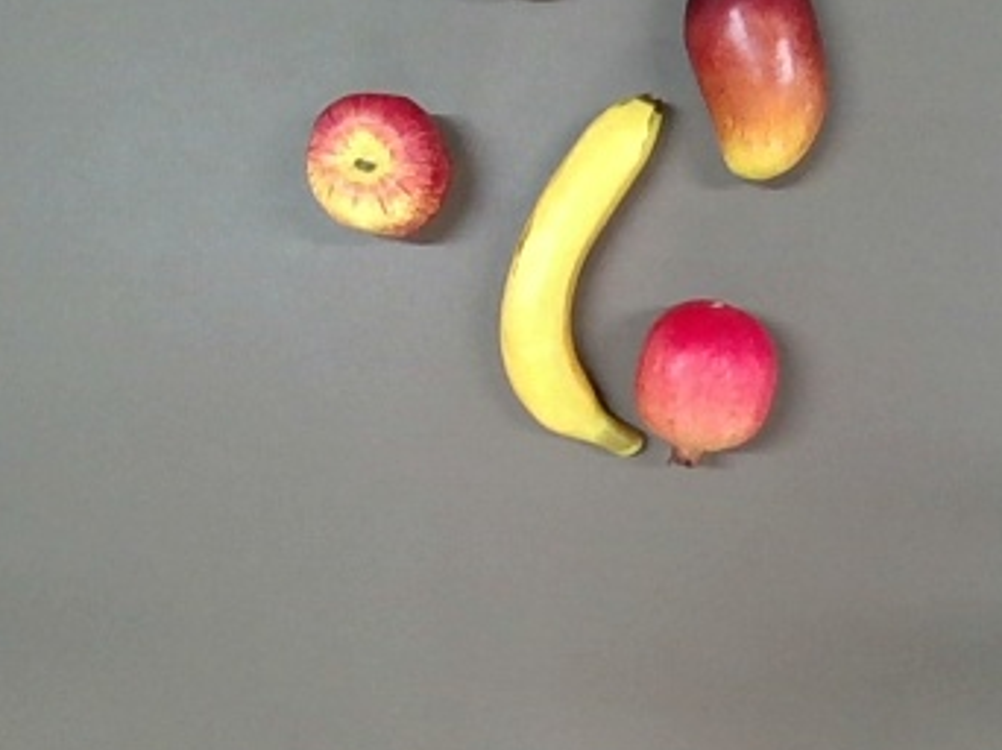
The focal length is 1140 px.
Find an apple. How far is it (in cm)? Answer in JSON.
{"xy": [376, 145], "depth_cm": 56.9}
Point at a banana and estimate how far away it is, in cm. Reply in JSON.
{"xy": [590, 183], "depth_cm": 58.8}
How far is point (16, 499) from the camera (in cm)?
67.4
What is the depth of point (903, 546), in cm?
64.8
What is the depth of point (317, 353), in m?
0.652
